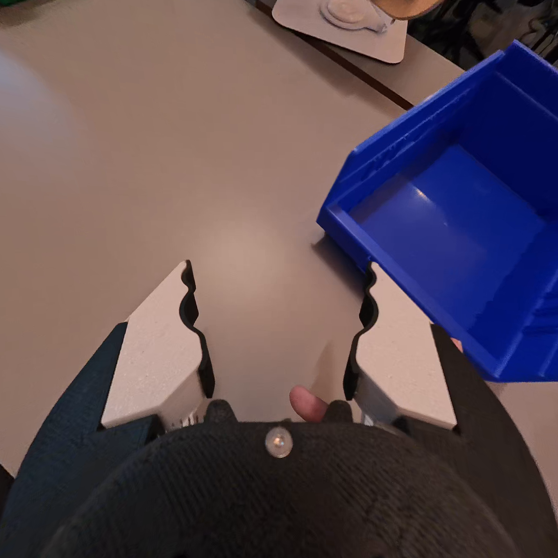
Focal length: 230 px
Prompt: In terms of distance to the camera, which is greater: the spot at pixel (470, 52) or the spot at pixel (453, 257)?
Response: The spot at pixel (470, 52)

Prompt: In terms of distance to the camera, which is greater: the spot at pixel (314, 56) or the spot at pixel (415, 13)?
Response: The spot at pixel (314, 56)

Prompt: In terms of distance to the camera, which is greater: the spot at pixel (17, 156) or the spot at pixel (508, 156)?
Response: The spot at pixel (508, 156)

Prompt: How far apart are the spot at pixel (453, 257) and the spot at pixel (446, 60) in real space, point to point?
Response: 15.4 in

Prompt: What's the distance to the spot at pixel (446, 60) from the camera position?
Response: 16.2 in

